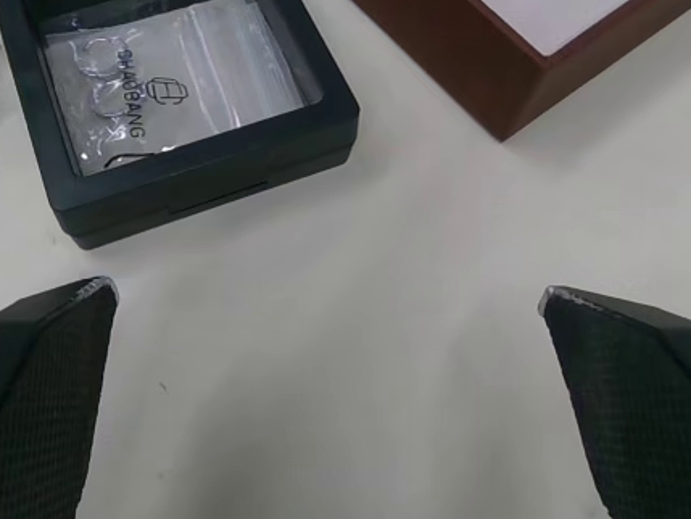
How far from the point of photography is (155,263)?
13.1 centimetres

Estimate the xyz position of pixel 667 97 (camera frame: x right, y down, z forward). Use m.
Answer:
(0.082, -0.041, 0.167)

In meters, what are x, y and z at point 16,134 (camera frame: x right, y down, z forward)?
(-0.077, -0.029, 0.140)

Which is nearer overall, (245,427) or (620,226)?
(245,427)

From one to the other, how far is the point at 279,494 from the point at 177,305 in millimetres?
42

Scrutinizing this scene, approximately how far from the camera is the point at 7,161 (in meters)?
0.137

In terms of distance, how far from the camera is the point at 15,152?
13.8 cm

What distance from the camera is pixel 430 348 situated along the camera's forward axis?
0.130 m

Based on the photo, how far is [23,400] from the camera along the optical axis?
0.063m

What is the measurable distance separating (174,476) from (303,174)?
0.070 meters

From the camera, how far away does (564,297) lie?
10.3 centimetres

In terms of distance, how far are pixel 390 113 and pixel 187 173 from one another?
5.6 cm

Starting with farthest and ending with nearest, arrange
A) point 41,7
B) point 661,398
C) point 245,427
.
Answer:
point 41,7 > point 245,427 > point 661,398

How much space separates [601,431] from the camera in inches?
3.59

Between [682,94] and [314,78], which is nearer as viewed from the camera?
[314,78]

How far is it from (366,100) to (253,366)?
0.072 metres

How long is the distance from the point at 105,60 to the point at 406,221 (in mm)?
84

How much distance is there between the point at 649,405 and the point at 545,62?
81 mm

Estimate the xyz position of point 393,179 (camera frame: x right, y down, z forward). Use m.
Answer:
(0.011, -0.018, 0.148)

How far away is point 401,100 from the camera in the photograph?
6.22 inches

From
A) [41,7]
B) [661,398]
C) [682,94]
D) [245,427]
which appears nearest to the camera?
[661,398]

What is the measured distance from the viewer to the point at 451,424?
0.124 meters

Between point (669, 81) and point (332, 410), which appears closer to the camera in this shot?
point (332, 410)
